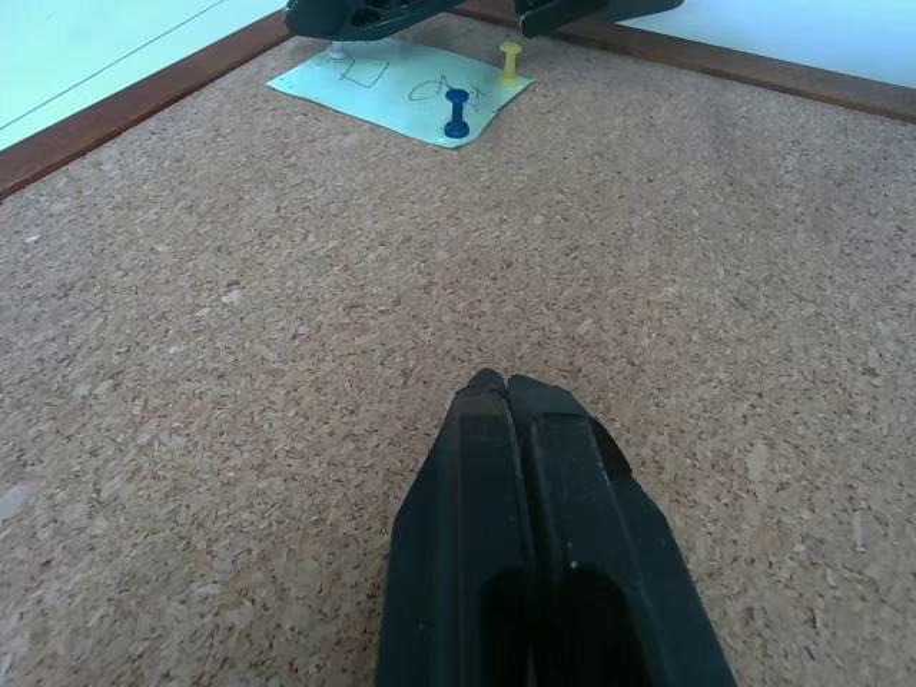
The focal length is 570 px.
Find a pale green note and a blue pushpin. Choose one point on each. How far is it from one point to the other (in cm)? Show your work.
Pale green note: pixel (401, 93), depth ≈ 18.3 cm
Blue pushpin: pixel (455, 118), depth ≈ 16.3 cm
Gap across the image ≈ 2.4 cm
Depth gap = 18.3 − 16.3 = 2.0 cm
Total distance = √(gap across the image² + depth gap²) = √(2.4² + 2.0²) = 3.1 cm
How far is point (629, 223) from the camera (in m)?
0.142
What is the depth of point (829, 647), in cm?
8.2
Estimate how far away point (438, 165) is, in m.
0.158
